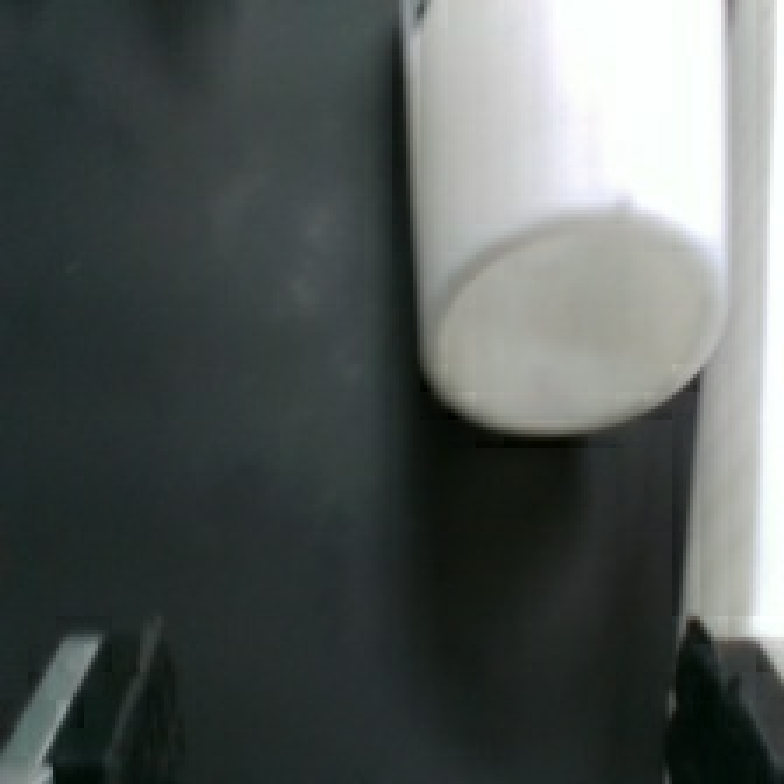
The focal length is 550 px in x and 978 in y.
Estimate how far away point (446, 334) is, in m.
0.11
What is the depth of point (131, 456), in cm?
13.6
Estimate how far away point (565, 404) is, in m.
0.12
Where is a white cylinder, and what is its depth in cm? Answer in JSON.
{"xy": [561, 211], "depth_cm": 9.2}
